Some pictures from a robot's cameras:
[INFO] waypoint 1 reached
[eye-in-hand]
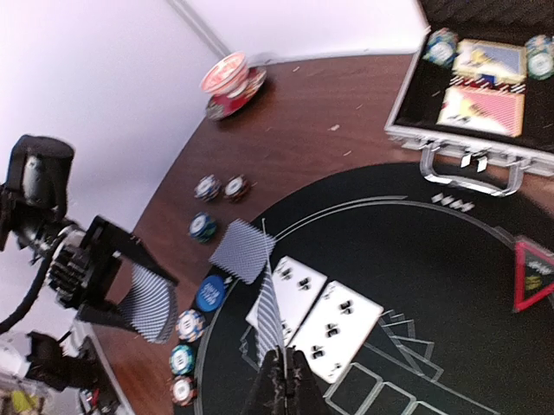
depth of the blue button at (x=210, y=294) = 0.362 m
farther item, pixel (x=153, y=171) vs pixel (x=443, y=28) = pixel (x=153, y=171)
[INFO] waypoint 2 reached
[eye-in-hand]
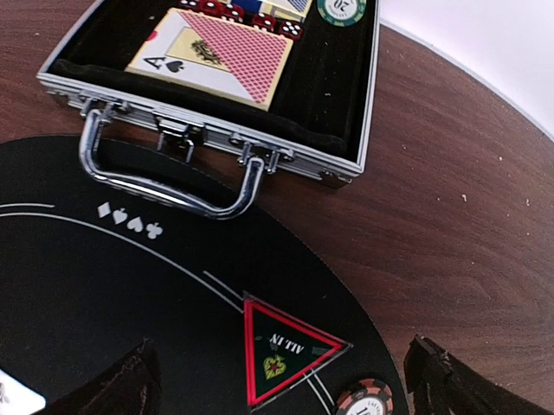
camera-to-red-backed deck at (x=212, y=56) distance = 0.159 m
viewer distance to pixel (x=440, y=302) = 0.181 m
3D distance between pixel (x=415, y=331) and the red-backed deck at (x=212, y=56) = 0.220 m
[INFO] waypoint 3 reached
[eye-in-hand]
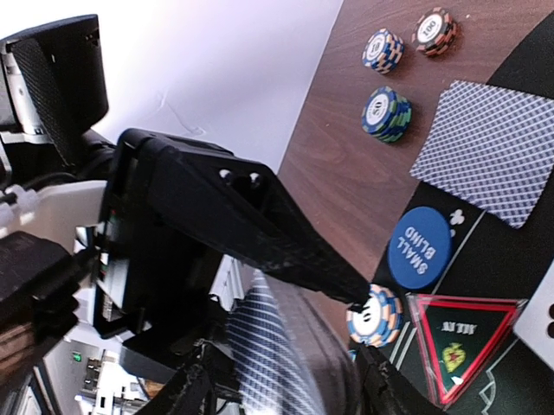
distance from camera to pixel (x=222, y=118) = 0.463 m
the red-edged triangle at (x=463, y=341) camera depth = 0.111 m
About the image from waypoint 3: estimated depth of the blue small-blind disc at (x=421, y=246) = 0.155 m
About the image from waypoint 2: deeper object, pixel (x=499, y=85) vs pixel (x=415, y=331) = pixel (x=499, y=85)
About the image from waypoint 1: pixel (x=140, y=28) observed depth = 0.524 m
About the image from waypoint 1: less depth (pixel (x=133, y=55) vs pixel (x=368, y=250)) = pixel (x=368, y=250)
